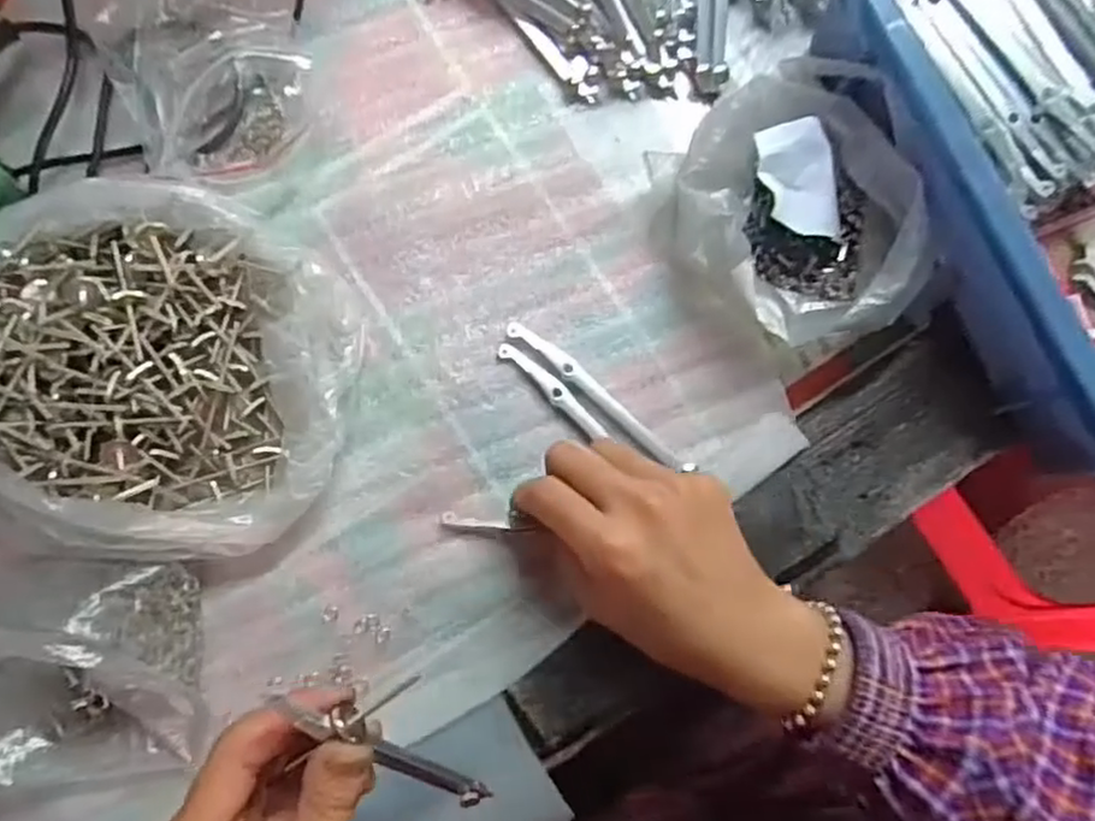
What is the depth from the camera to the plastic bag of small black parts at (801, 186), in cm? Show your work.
Opposite edges: (801, 55), (801, 351)
Physical span across the view ≈ 14.5 cm
Span in the image = 351 − 55 = 296 px
Focal length ≈ 770 px
Distance from the camera = focal length × physical span ÷ span in the image = 770 × 14.5 ÷ 296 = 37.7 cm
